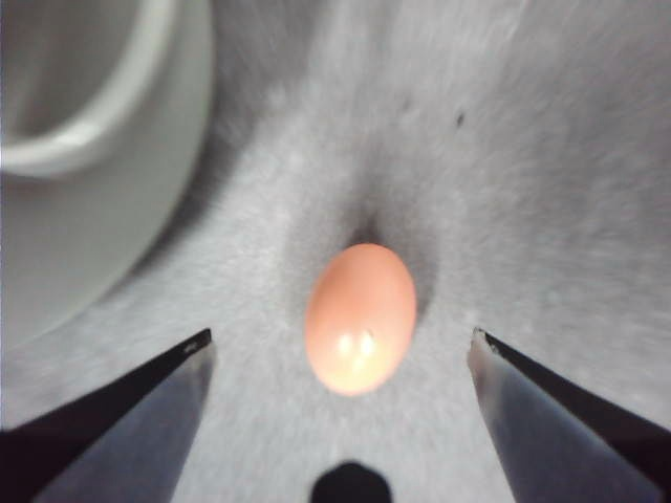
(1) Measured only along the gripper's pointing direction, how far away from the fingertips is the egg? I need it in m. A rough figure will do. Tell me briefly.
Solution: 0.04 m ahead.
